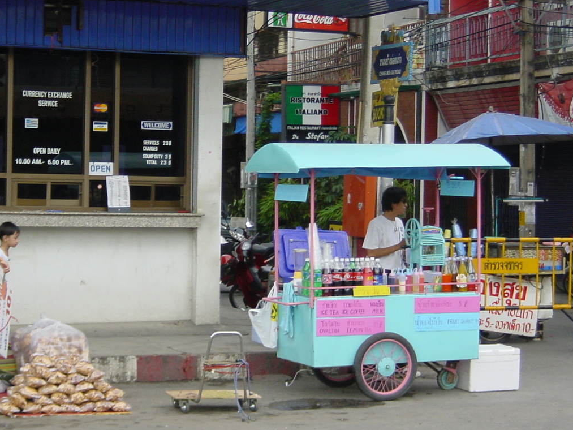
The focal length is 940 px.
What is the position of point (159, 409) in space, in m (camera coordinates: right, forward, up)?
(-1.10, 8.12, -1.68)

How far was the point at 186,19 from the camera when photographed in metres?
11.1

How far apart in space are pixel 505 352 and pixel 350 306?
1.74 meters

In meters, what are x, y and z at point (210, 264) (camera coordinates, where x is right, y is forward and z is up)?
(-0.92, 11.41, -0.60)

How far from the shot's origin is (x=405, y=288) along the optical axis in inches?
348

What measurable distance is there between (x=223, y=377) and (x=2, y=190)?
349cm

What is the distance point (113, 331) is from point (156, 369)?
1.62 m

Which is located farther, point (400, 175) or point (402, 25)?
point (402, 25)

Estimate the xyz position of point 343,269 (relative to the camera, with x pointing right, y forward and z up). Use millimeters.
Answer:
(508, 8554, -492)

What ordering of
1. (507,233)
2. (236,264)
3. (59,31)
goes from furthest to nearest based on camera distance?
(507,233) > (236,264) > (59,31)

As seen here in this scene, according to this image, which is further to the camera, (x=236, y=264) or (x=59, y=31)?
(x=236, y=264)

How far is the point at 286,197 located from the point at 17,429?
3.33 metres

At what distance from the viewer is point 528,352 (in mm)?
11547

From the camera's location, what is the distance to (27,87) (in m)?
10.8

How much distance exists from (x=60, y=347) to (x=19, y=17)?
4186 millimetres

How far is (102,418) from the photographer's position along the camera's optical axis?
766 centimetres

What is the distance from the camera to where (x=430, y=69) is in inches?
901

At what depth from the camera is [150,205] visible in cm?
1144

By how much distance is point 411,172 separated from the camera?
984 centimetres

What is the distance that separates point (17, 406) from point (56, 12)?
486 cm

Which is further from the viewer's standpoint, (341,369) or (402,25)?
(402,25)

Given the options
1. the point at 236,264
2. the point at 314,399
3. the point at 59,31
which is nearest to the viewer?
the point at 314,399

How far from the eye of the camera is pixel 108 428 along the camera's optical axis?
7.29 metres
